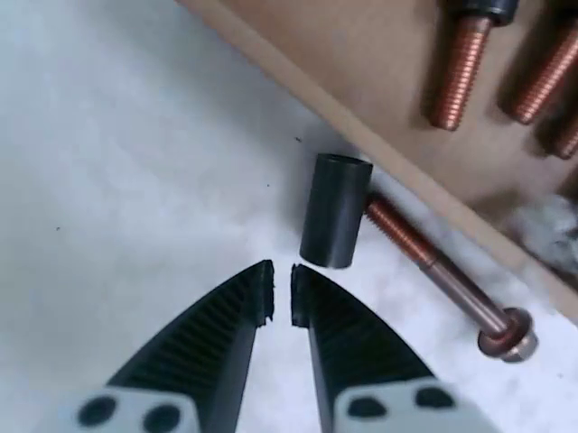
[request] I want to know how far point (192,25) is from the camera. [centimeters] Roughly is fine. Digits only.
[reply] 13
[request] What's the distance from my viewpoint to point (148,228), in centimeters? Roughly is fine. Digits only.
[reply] 14
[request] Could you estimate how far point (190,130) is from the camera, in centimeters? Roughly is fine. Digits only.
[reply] 14
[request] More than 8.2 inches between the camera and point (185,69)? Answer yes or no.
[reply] no
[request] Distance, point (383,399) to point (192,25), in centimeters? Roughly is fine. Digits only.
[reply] 12
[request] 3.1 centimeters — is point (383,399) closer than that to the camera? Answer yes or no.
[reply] no
